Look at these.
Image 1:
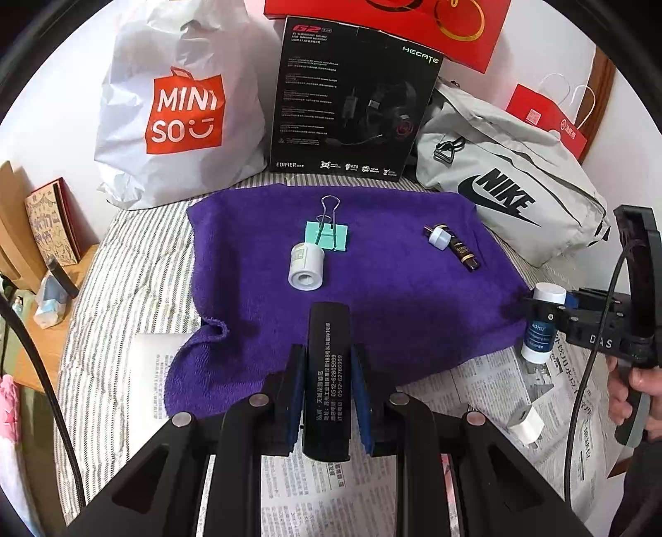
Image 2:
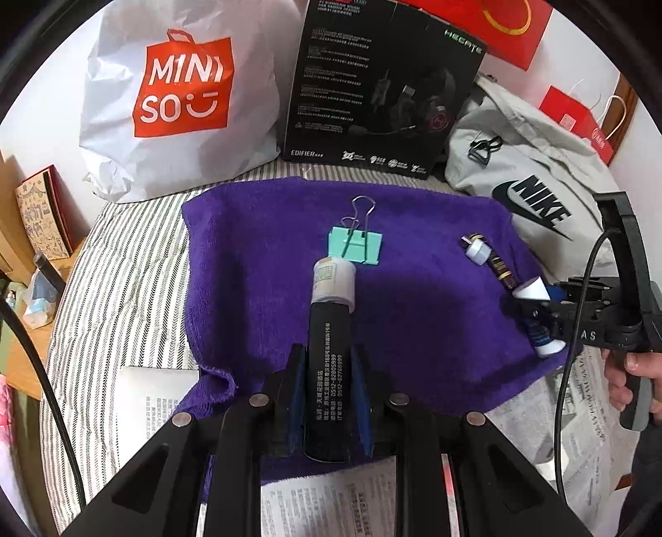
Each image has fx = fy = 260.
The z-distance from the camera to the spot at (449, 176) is 34 cm.
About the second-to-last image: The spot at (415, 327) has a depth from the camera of 22 cm.
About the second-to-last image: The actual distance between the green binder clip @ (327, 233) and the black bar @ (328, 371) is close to 17 cm.
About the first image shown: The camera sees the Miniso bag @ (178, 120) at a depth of 18 cm.
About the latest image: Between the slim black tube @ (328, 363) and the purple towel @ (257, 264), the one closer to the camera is the slim black tube.
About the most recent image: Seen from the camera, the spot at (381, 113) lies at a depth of 24 cm.
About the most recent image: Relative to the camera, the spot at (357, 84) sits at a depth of 21 cm.
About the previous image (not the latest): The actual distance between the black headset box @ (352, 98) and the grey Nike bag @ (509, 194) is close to 27 cm.
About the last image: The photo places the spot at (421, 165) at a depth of 31 cm.
